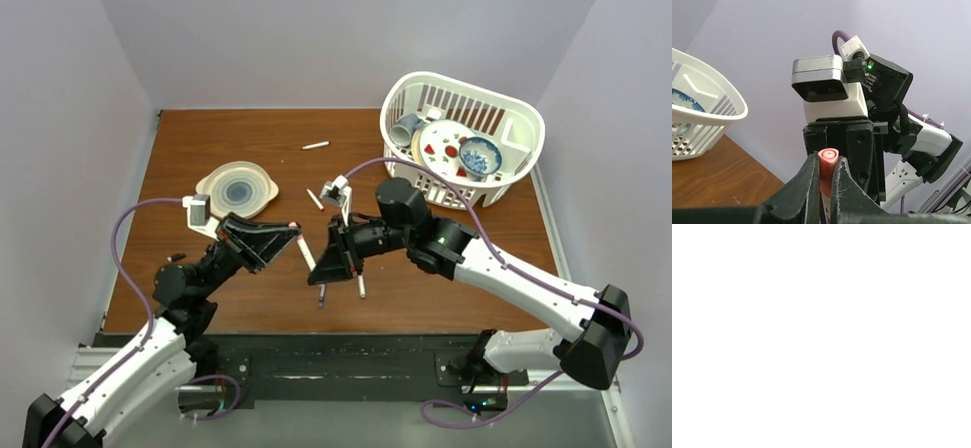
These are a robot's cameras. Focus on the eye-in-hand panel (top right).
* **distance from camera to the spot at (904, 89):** 29.2 cm
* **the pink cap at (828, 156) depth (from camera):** 13.3 cm
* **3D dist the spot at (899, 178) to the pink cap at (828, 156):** 44.2 cm
